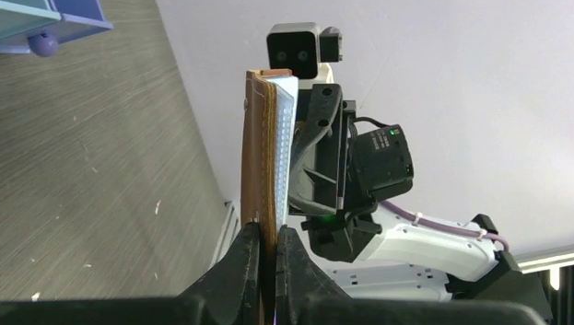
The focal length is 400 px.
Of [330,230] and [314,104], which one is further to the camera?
[330,230]

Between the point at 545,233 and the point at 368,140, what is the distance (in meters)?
0.71

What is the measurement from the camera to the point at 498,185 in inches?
32.87

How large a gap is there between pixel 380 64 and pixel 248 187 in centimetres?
66.2

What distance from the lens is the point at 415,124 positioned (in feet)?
2.59

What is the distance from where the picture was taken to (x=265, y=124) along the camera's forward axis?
0.416ft

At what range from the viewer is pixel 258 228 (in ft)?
0.43

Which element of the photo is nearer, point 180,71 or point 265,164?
point 265,164

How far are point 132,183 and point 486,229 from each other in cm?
44.3

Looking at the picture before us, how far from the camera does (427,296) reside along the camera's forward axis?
522 mm

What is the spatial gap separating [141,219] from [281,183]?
361mm

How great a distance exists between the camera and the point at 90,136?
1.267 feet

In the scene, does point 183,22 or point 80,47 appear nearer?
point 80,47

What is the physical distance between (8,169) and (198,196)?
1.297 feet

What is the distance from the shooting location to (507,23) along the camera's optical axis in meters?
0.73

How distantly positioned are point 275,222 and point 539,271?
1032mm

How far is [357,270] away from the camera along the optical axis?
1.829ft

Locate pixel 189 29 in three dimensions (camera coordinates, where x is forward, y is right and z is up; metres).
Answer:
(0.716, -0.175, 0.238)

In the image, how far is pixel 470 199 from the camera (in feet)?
2.77

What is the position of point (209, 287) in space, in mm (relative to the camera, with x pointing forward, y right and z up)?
(83, -17, -27)

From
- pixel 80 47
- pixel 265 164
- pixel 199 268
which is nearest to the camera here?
pixel 265 164

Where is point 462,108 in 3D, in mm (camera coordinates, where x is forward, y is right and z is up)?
(782, 336, 104)

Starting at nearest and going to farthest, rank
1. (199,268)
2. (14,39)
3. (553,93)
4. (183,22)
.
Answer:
(14,39), (199,268), (183,22), (553,93)
